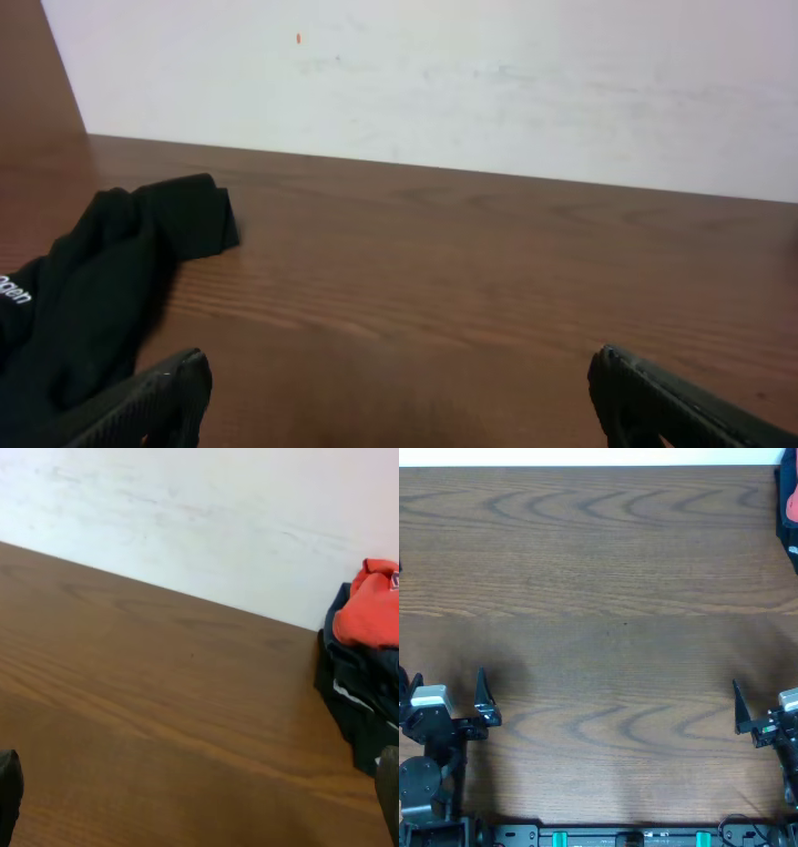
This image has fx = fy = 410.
the black garment located at (75, 299) range from camera (millimeters) = 269
which nearer the surface at (760, 38) or the surface at (372, 372) = surface at (372, 372)
spatial distance the surface at (268, 145) to the black garment located at (75, 299) (millimeters) = 403
depth reading for the surface at (268, 145) (millimeters) = 632
distance between the surface at (365, 156) and the surface at (476, 262) (millimeters) = 289
camera range to the surface at (365, 156) (millimeters) = 628
